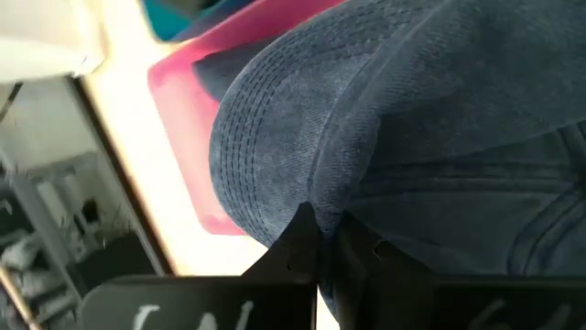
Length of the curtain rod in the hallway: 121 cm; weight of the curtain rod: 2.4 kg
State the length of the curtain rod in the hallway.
The curtain rod in the hallway is 121 cm long.

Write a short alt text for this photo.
Gripper pinching a piece of stitched fabric

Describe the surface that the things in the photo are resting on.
a pale, light-coloured tabletop

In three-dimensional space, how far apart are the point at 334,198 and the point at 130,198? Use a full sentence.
The point at 334,198 and the point at 130,198 are 53.3 cm apart.

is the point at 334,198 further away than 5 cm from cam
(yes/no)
Yes

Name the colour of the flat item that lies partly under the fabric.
pink

